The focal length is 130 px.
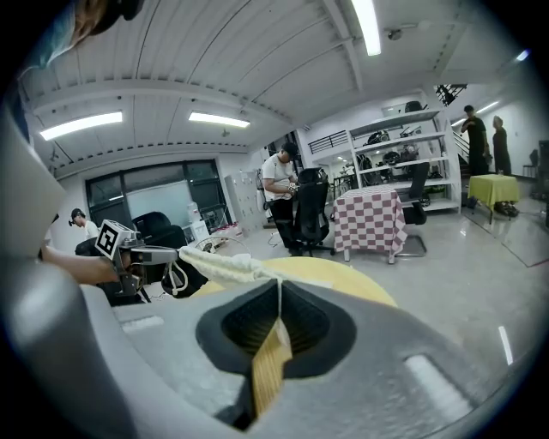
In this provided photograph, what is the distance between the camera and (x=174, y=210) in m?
2.808

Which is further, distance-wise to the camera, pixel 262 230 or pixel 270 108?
pixel 262 230

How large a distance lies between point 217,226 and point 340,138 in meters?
7.719

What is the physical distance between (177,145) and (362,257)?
14.137 feet

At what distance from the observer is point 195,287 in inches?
37.28

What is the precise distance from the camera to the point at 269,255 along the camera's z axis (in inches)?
83.77

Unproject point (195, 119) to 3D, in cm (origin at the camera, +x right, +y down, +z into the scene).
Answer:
(-133.2, -152.7, 158.5)

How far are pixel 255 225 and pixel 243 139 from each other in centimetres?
267.9

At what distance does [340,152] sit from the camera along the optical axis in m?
6.801

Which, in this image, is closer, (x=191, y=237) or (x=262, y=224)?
(x=191, y=237)

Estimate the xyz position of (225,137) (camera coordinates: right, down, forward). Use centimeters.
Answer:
(-146.9, -213.7, 312.9)

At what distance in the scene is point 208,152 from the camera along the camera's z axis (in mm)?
3145

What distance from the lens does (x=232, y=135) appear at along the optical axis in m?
3.141

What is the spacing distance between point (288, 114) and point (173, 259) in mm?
3738

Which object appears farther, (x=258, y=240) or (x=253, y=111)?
(x=258, y=240)

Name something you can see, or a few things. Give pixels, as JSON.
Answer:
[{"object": "thin cream drawstrings", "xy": [268, 276]}]

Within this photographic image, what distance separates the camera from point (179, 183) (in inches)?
114.93

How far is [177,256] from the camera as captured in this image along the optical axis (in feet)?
0.757
